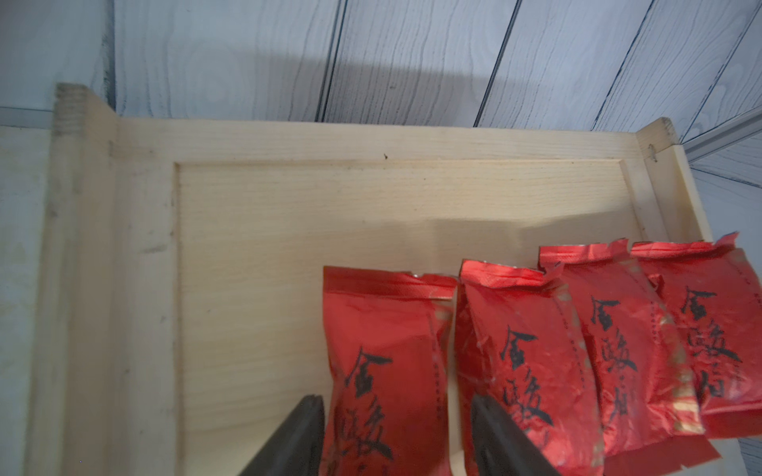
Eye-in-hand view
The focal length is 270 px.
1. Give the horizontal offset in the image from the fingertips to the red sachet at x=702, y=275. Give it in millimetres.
Right 161 millimetres.
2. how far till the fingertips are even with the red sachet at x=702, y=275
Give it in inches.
Approx. 2.2 inches.
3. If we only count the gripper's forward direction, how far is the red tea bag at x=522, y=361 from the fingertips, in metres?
Approx. 0.012 metres.
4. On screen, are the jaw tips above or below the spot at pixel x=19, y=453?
Above.
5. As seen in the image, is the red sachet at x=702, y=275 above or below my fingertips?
Above.
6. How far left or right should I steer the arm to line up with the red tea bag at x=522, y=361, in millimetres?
Right 51 millimetres.
